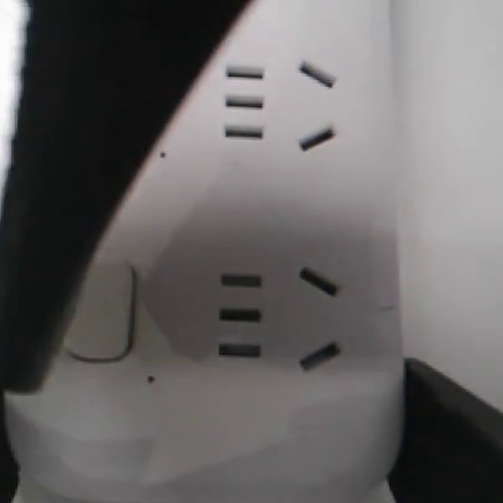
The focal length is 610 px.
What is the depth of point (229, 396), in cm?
10.1
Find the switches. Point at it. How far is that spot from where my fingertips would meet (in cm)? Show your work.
Where the fingertips would meet: pixel (204, 431), depth ~ 12.0 cm
Switches: pixel (101, 314), depth ~ 10.4 cm
Forward = object depth - fingertip depth = 10.4 - 12.0 = -1.6 cm
Right of the fingertips ~ -1.8 cm
Down from the fingertips ~ -2.4 cm
Distance = sqrt(forward**2 + right**2 + down**2) = sqrt((-1.6)**2 + (-1.8)**2 + (-2.4)**2) = 3.4 cm
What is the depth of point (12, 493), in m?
0.121
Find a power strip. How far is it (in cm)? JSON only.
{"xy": [298, 247], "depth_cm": 10.9}
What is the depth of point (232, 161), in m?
0.114
